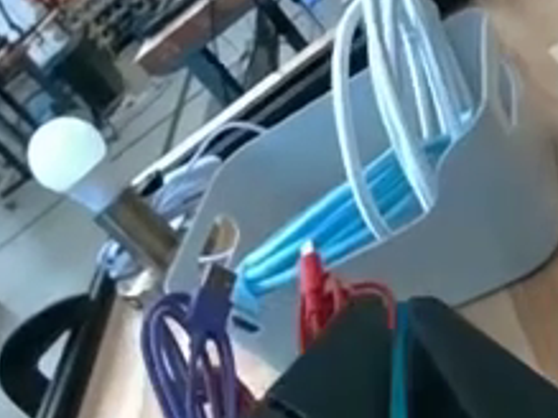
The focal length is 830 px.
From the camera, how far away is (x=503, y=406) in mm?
73

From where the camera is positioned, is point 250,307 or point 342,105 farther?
point 250,307

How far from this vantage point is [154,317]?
11.83 inches

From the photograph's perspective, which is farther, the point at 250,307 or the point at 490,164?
the point at 250,307

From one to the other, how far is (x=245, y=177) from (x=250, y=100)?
1.141ft

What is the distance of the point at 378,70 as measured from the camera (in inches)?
13.45

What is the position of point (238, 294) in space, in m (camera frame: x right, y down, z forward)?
(-0.019, 0.040, 0.394)

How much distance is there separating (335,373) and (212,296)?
23.1cm

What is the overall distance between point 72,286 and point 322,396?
3.90 meters

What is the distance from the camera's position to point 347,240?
0.39 m

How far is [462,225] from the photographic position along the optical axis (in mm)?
356

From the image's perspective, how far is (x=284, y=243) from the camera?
15.77 inches

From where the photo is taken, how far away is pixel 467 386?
0.260 ft

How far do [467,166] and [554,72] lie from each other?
0.20 metres

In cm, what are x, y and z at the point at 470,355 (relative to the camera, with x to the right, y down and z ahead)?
(2.0, 1.5, 8.5)

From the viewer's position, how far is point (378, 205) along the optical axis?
1.222 ft

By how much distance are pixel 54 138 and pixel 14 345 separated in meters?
0.17

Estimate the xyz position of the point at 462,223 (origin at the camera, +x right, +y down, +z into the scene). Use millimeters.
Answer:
(80, 6, 355)

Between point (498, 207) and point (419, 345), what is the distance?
0.895ft

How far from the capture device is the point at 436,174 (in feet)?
1.12
